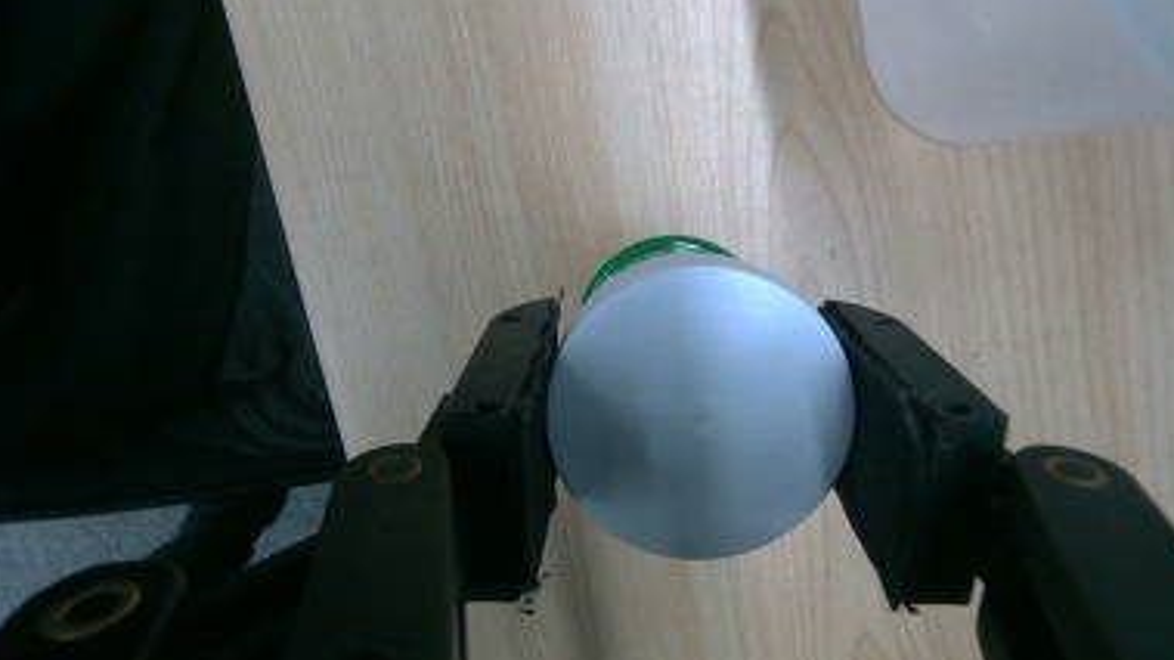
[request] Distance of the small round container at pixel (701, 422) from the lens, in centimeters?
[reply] 8.2
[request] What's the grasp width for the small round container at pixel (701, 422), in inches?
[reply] 1.5
